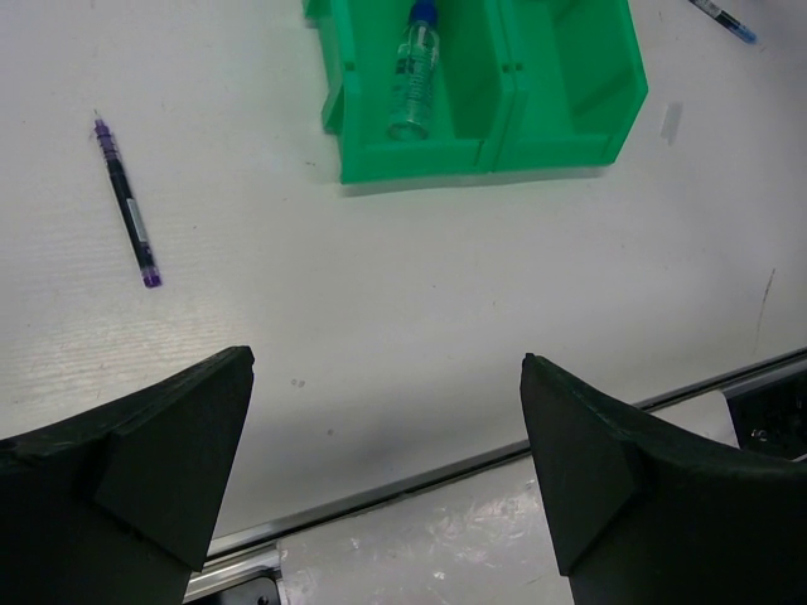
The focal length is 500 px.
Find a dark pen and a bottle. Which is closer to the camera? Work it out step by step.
Dark pen: at (127, 204), depth ≈ 31.6 cm
Bottle: at (419, 49), depth ≈ 38.2 cm
Depths: 31.6 < 38.2
Answer: dark pen
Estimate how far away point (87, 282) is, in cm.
30.8
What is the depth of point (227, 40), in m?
0.361
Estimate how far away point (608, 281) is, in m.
0.437
